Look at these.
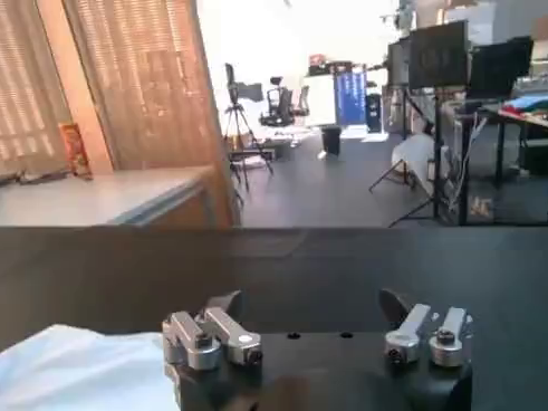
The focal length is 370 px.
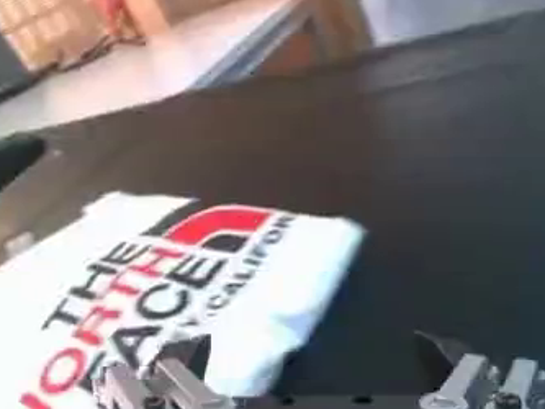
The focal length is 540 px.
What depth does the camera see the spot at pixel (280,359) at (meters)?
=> 0.27
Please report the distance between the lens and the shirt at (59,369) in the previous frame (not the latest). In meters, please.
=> 0.34
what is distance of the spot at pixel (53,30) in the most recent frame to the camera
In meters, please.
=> 1.87
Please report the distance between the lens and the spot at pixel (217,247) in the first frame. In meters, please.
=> 0.64
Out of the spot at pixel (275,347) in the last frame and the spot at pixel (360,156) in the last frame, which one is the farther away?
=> spot at pixel (360,156) in the last frame
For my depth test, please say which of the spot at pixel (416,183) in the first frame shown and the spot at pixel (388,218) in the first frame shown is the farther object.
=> spot at pixel (416,183) in the first frame shown
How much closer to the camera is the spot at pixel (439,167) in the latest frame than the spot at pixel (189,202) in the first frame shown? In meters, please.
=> 0.97
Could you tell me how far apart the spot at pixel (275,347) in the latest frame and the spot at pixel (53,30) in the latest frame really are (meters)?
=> 1.90
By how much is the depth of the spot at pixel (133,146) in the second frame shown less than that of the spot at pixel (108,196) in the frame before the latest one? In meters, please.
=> 0.44
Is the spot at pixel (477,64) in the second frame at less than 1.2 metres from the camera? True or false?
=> true
